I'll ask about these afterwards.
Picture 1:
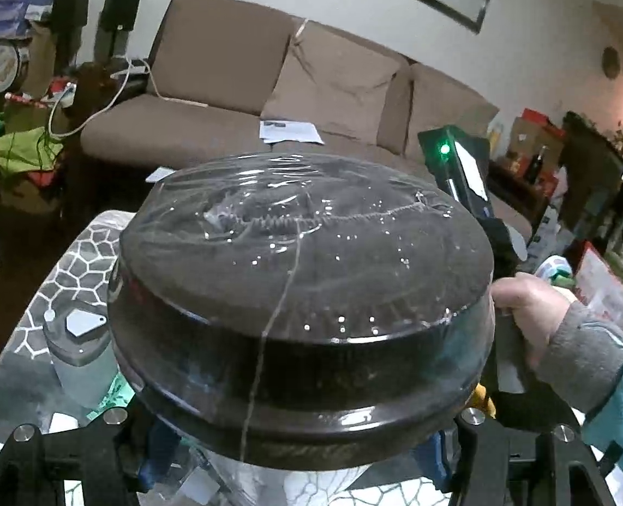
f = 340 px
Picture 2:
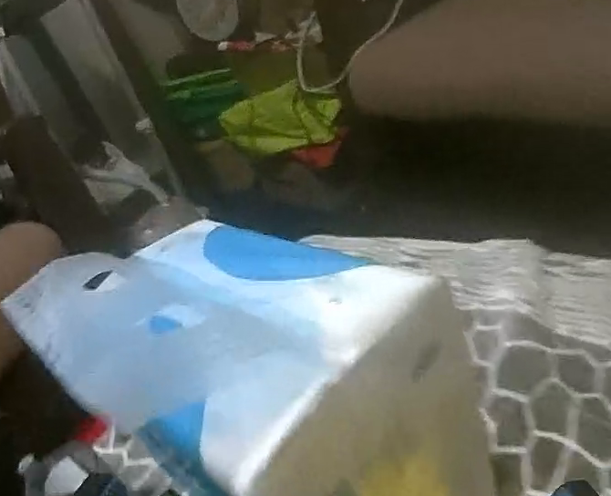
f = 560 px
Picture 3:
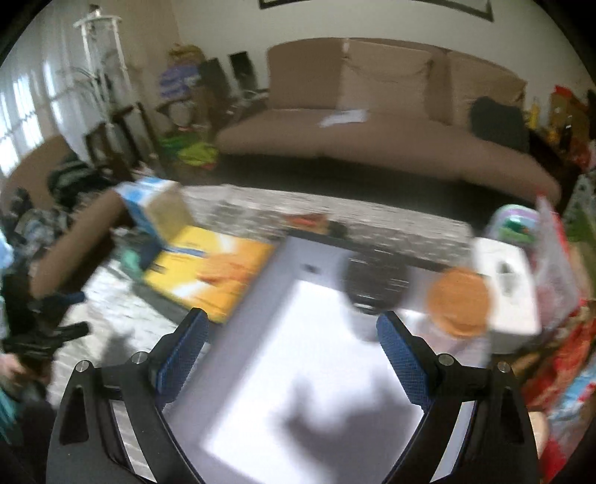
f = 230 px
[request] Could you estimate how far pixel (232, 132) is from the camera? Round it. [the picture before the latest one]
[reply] ~133 centimeters.
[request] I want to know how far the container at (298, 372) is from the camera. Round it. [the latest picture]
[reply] ~28 centimeters.
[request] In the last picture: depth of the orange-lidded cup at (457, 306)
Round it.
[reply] ~17 centimeters.
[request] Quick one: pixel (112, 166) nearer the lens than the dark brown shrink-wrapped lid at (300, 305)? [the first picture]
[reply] No.
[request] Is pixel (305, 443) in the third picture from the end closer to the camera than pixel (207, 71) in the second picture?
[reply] Yes.
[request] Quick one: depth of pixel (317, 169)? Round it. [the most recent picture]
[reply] ~101 centimeters.
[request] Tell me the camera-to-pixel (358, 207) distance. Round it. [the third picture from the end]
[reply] ~8 centimeters.
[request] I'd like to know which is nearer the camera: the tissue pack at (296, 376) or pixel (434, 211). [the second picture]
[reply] The tissue pack at (296, 376).
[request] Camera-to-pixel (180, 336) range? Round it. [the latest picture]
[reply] ~9 centimeters.
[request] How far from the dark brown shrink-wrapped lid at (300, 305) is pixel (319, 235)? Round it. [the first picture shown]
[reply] ~2 centimeters.
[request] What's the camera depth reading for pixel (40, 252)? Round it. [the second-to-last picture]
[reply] ~80 centimeters.
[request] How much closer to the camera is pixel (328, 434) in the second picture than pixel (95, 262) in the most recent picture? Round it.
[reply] 65 centimeters.
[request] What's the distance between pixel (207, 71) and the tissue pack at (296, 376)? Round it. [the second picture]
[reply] ~160 centimeters.
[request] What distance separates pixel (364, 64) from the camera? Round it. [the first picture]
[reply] ~133 centimeters.
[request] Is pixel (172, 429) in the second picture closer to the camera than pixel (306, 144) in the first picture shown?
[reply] Yes.
